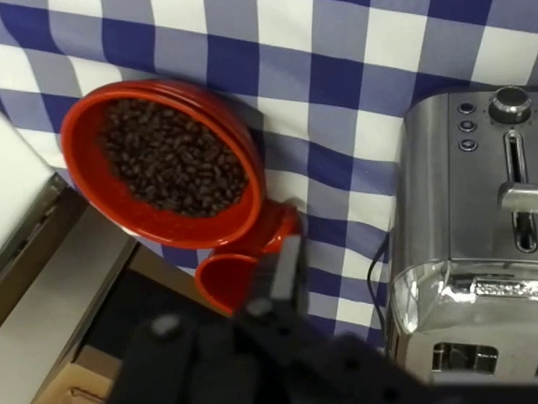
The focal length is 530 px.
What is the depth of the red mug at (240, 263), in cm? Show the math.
True span ≈ 12.2 cm
Edge pixels: (206, 300), (294, 208)
Span in pixels = sqrt((294 - 206)^2 + (300 - 208)^2) = 127 px
Distance = focal length * true span / span in pixels = 530 * 12.2 / 127 = 50.9 cm
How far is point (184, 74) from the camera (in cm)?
42.3
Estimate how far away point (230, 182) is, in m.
0.45
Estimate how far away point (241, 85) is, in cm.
42.1
